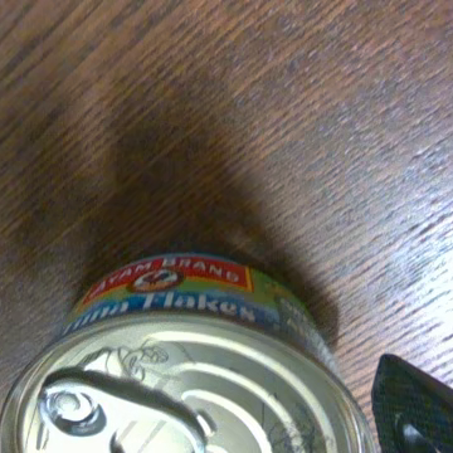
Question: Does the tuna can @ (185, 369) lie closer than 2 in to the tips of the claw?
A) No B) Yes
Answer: B) Yes

